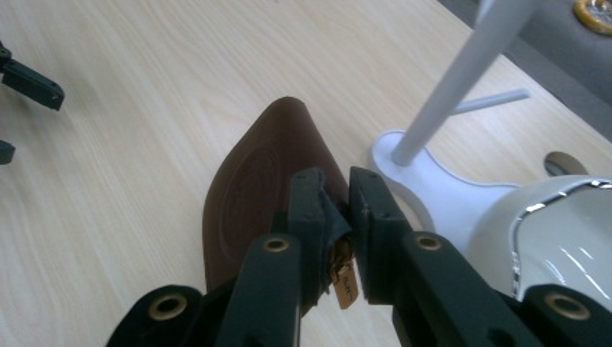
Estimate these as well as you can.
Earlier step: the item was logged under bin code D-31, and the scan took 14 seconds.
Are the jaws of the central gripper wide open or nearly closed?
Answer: They are nearly closed.
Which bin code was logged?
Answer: The bin code logged was D-31.
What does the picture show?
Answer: A dark gripper holds a brown leather-like item with a small tag over a light wood table, beside a white stand and a shiny white dish-like object.
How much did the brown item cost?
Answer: Can't tell from the photo.
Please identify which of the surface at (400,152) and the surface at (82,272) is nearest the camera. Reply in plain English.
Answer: Weighing the surface at (400,152) against the surface at (82,272) for camera distance, the nearer is the surface at (82,272).
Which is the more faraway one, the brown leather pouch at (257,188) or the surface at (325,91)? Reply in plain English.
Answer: Between the surface at (325,91) and the brown leather pouch at (257,188), the one that lies farther from the camera is the surface at (325,91).
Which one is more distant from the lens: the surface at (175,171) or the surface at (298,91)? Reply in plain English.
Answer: Of the two, the surface at (175,171) and the surface at (298,91), the farther is the surface at (298,91).
